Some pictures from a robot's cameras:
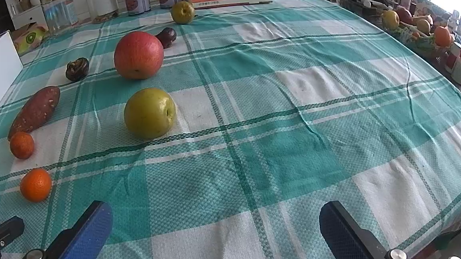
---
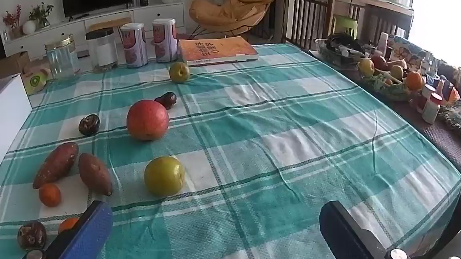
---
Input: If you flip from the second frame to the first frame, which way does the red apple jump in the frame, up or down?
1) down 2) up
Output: 2) up
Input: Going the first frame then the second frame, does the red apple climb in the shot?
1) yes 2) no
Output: 2) no
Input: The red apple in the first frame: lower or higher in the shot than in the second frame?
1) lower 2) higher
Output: 2) higher
